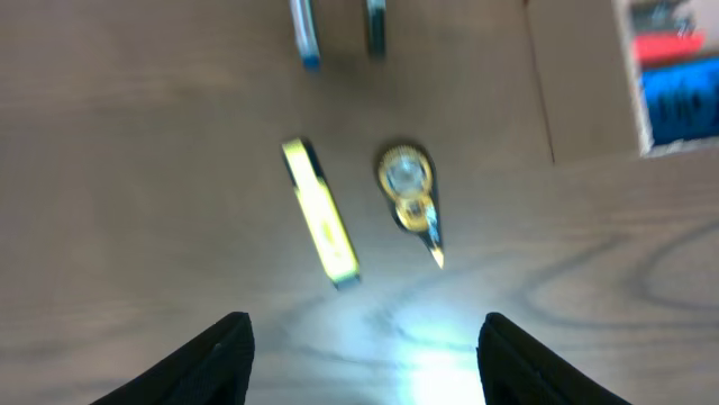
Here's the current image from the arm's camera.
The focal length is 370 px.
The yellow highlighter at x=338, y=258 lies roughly 18.9 cm from the fingertips.
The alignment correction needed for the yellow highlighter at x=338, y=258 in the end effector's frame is 1.8 cm left and 9.1 cm down.
